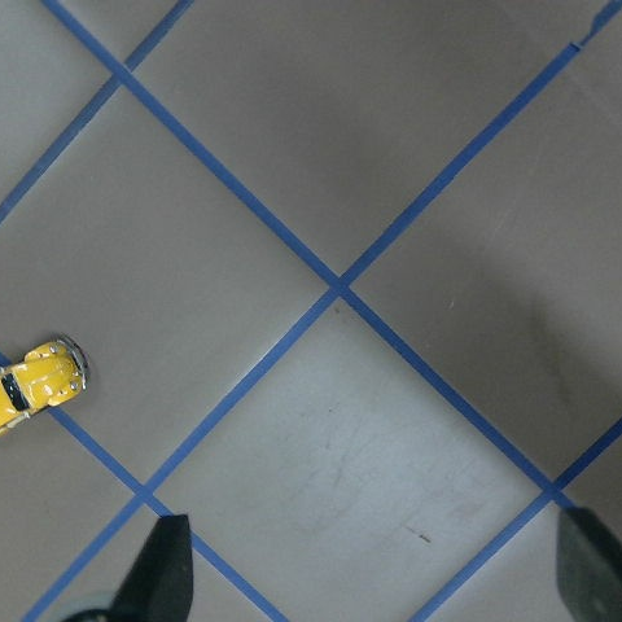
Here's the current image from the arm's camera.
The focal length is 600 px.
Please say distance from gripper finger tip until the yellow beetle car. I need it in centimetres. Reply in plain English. The distance from the fingertips to the yellow beetle car is 38.8 cm.
